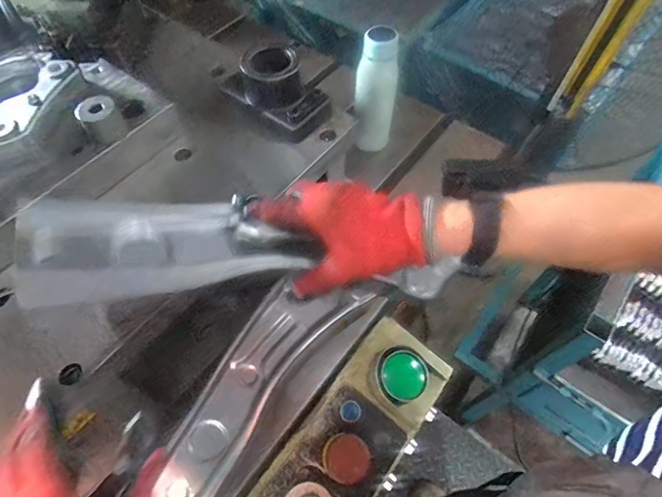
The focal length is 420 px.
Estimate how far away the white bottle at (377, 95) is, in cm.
72.9
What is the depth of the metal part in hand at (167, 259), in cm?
34.7
